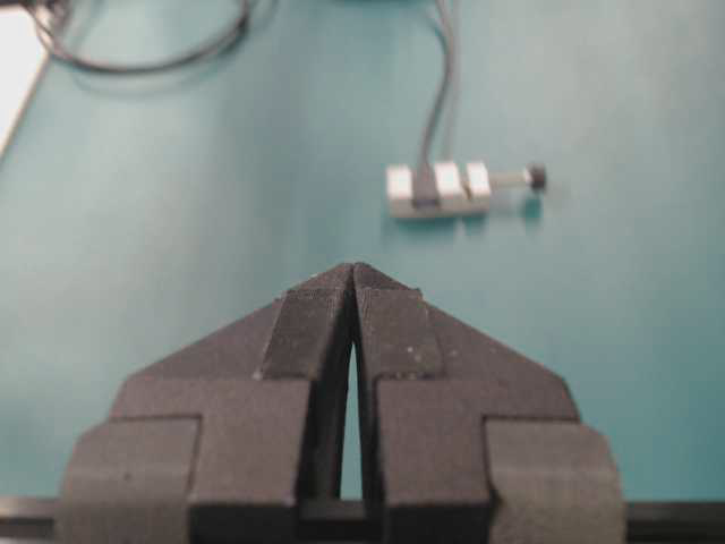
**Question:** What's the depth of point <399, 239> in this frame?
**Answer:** Roughly 44.4 centimeters from the viewpoint.

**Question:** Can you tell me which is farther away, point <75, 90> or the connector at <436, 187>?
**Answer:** Point <75, 90> sits farther back.

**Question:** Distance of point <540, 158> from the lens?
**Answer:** About 47.8 centimeters.

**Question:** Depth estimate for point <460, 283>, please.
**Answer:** Its depth is about 42.2 centimeters.

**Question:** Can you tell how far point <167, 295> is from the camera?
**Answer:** It's roughly 42.6 centimeters from the lens.

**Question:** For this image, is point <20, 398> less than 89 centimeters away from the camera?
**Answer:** yes

